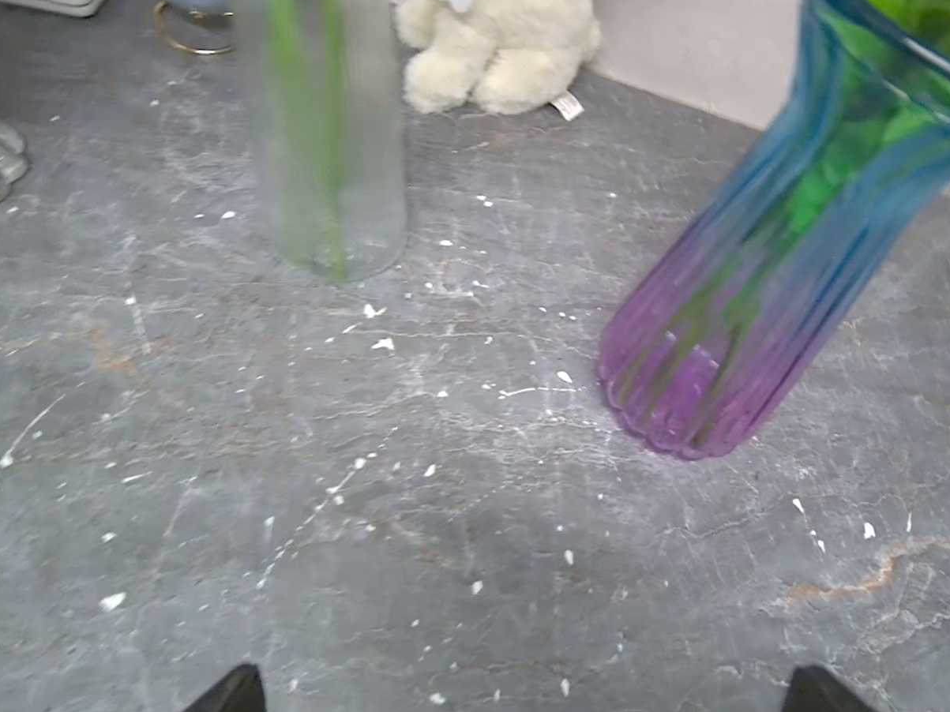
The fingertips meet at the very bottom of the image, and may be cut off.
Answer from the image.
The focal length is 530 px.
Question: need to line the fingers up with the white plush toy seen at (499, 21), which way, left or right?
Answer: Left, no doubt.

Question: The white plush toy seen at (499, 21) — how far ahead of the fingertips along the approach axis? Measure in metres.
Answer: 0.392 metres.

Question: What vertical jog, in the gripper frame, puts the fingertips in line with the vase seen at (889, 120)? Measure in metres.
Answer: It's 0.084 metres up in the gripper's frame.

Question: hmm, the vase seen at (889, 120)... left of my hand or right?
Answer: Looks like right.

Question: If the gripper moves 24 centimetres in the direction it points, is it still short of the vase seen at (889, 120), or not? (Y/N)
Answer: N.

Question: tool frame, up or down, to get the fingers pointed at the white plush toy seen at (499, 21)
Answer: Go up.

